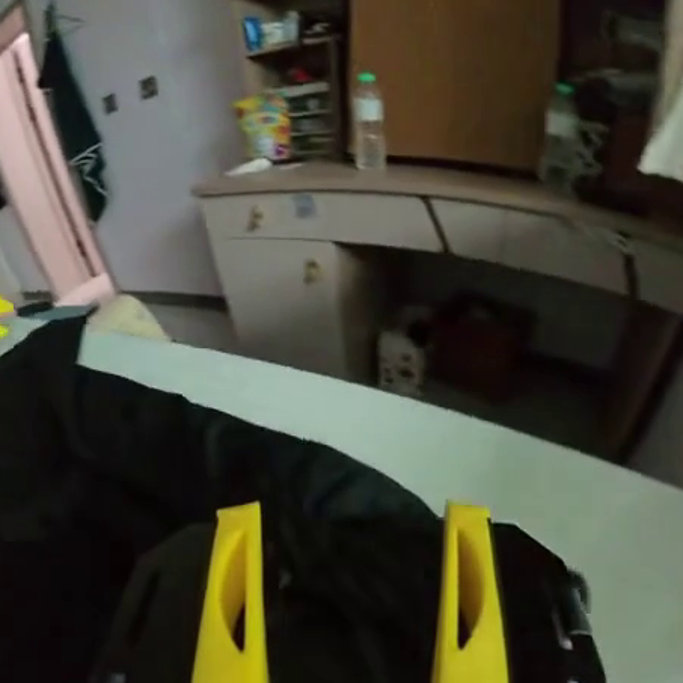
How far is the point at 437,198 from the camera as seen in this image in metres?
1.032

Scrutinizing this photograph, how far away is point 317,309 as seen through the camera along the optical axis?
1.415 meters

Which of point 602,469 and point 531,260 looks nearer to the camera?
point 602,469

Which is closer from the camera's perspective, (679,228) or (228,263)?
(679,228)

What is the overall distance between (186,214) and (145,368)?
1.912m

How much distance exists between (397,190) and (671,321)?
724 mm

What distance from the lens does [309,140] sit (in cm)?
152.5

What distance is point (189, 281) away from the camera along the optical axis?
2.436 metres

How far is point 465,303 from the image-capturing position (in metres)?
1.753

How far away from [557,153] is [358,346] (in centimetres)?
89.5

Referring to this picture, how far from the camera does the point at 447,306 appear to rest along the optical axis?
173.8cm

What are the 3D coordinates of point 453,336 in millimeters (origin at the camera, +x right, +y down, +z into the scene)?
(415, -29, 1602)

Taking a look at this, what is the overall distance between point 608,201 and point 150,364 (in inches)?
40.70

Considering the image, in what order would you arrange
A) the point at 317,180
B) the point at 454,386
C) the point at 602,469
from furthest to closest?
1. the point at 454,386
2. the point at 317,180
3. the point at 602,469

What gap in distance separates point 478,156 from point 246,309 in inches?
35.87

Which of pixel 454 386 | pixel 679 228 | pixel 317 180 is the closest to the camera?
pixel 679 228

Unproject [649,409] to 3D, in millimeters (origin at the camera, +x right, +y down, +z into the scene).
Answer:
(856, 121, 1004)

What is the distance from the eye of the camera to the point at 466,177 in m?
1.073

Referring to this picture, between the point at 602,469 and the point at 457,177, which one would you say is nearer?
the point at 602,469

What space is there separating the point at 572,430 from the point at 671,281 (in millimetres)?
812

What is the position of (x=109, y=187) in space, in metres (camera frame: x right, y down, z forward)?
(-1.297, -0.977, 2.290)

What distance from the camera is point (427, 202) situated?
105.5cm

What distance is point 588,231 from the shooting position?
0.873 metres
